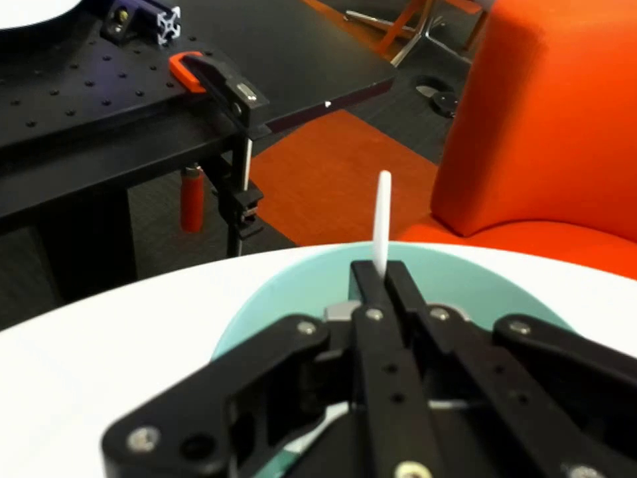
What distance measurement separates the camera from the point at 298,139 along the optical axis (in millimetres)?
1549

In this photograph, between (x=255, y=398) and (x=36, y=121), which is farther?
(x=36, y=121)

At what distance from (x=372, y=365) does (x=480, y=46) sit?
0.676m

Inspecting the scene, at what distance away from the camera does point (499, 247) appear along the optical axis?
837 mm

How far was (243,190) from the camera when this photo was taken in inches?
14.98

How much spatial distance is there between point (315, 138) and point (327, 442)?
1528 mm

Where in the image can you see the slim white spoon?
(382, 219)

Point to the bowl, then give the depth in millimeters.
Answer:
(291, 295), 256 millimeters

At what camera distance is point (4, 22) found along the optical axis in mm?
315

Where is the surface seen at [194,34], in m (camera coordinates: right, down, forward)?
(-0.105, -0.174, 0.408)

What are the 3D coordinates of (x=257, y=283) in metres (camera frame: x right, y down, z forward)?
(-0.035, 0.025, 0.274)

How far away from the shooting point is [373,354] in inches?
4.06

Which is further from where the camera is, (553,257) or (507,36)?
(553,257)

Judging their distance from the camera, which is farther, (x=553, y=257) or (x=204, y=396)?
(x=553, y=257)

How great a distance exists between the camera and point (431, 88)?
1917mm

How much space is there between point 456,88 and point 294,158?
2.773ft

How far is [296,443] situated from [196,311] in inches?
5.82

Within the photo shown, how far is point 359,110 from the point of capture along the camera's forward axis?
1729 mm

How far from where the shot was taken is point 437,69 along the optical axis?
2026 millimetres
